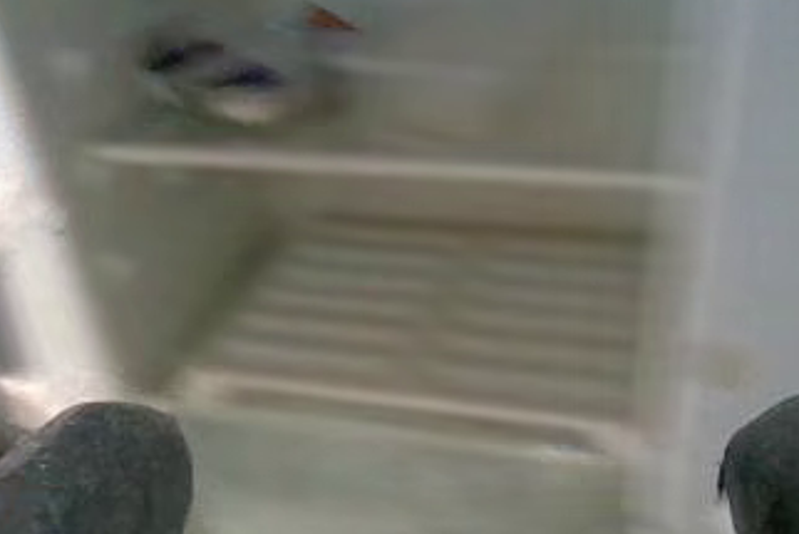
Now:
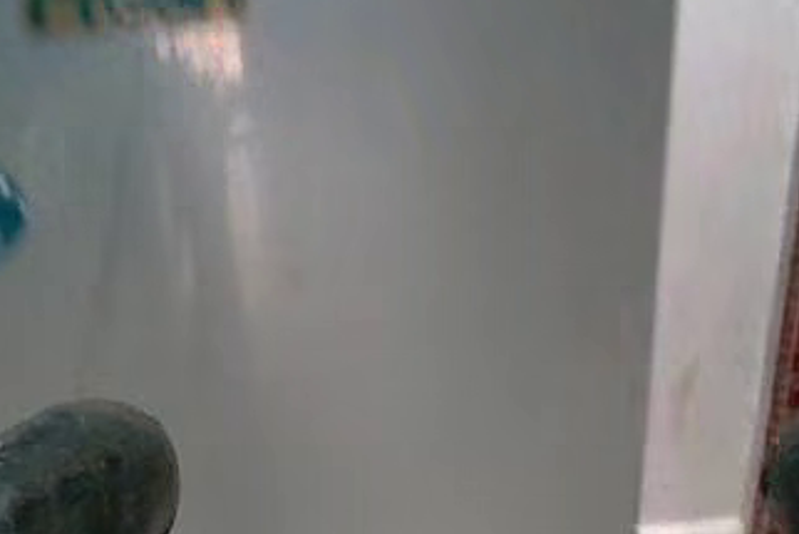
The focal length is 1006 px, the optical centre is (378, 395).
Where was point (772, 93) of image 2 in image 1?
out of view
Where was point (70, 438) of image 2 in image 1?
on the gripper
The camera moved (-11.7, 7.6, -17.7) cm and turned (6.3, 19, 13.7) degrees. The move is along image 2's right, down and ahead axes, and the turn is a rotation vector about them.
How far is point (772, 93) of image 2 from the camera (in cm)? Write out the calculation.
Match in image 1: out of view, so can't triangulate
Estimated depth ≈ 97.2 cm
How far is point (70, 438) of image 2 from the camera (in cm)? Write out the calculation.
Match in image 1: it moves with the camera, so can't triangulate
Estimated depth ≈ 8.7 cm
